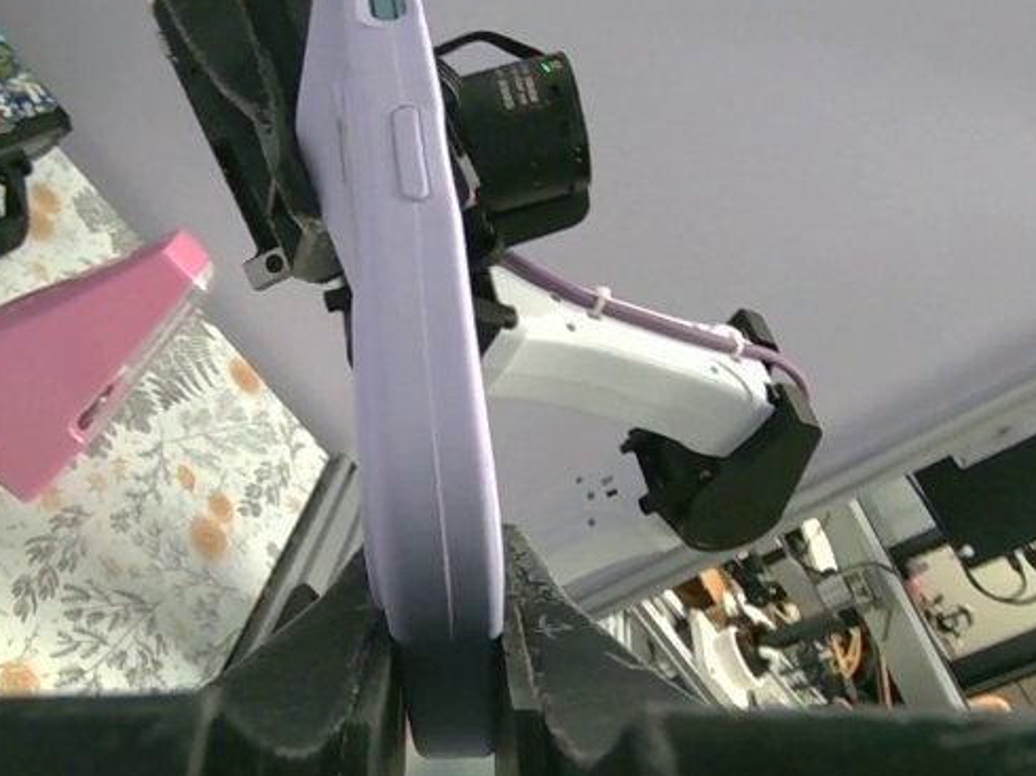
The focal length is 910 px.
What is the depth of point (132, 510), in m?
0.683
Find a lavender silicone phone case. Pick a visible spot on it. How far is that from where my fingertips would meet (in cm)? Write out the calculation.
Where the fingertips would meet: pixel (453, 541), depth ≈ 14.9 cm
Lavender silicone phone case: pixel (373, 108), depth ≈ 11.6 cm
Forward = object depth - fingertip depth = 11.6 - 14.9 = -3.3 cm
Right of the fingertips ≈ -1.0 cm
Down from the fingertips ≈ -5.9 cm
Straight-line distance = √(forward² + right² + down²) = √((-3.3)² + (-1.0)² + (-5.9)²) = 6.8 cm
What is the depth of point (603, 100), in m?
0.782
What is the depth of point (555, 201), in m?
0.382
